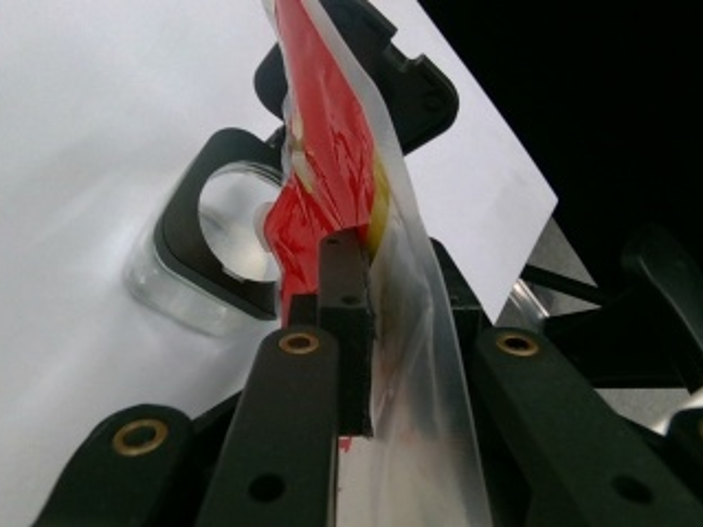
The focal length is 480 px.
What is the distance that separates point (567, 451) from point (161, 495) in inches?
1.78

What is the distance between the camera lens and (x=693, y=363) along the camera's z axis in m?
0.439

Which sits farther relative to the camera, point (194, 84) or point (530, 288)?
point (530, 288)

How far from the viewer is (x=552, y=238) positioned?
1.564 m

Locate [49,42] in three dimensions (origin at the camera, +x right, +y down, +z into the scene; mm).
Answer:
(-168, -123, 255)

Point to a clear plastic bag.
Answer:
(348, 207)

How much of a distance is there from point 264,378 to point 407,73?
146 millimetres

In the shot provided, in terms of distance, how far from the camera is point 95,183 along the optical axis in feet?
0.826

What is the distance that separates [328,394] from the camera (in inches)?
2.51

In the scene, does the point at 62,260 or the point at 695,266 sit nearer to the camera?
the point at 62,260

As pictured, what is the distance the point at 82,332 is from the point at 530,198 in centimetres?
41.8

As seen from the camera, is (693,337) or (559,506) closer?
(559,506)

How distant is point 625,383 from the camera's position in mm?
506

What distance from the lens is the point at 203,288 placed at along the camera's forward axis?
20.0 cm

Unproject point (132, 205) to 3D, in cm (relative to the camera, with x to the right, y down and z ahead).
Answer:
(-12.2, -3.3, 26.1)

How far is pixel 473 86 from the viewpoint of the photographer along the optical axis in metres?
0.481

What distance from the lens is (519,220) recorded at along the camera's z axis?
46.7 cm

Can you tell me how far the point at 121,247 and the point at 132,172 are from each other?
4.5cm
